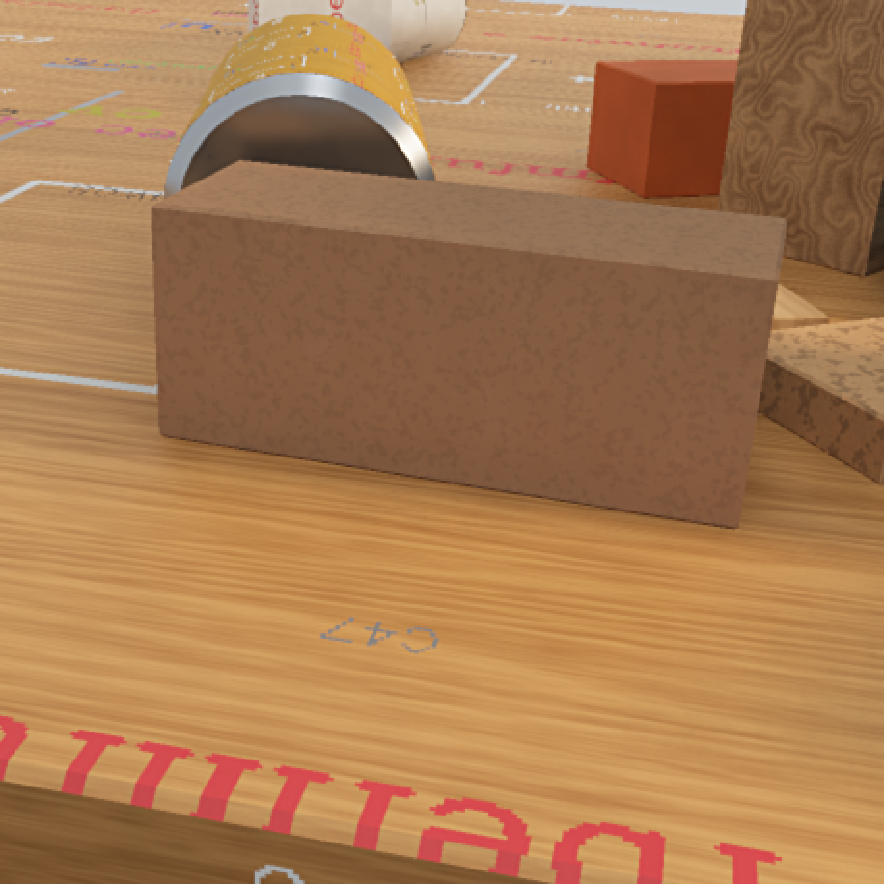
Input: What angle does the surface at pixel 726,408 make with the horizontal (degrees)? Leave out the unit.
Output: 90
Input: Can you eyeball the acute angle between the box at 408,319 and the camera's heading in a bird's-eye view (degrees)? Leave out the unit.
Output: 77
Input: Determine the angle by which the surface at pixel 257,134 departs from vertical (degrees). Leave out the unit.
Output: 0
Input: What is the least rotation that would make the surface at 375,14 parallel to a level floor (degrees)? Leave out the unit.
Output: 90
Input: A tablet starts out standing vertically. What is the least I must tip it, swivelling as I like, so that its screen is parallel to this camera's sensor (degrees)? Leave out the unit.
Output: 24
